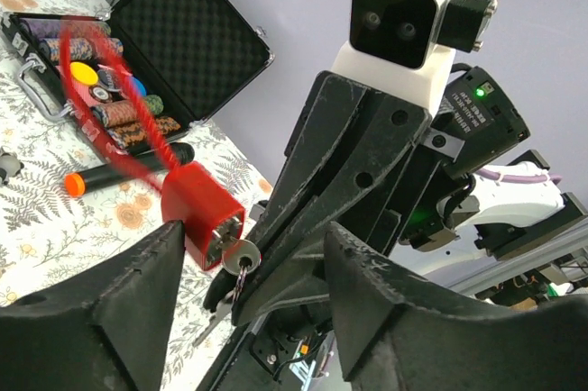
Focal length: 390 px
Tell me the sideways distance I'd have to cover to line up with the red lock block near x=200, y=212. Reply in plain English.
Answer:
The horizontal offset in the image from the tool tip to the red lock block near x=200, y=212 is 1.8 cm left.
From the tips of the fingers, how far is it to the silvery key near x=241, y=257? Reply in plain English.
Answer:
The silvery key near x=241, y=257 sits 1.2 cm from the gripper's fingertips.
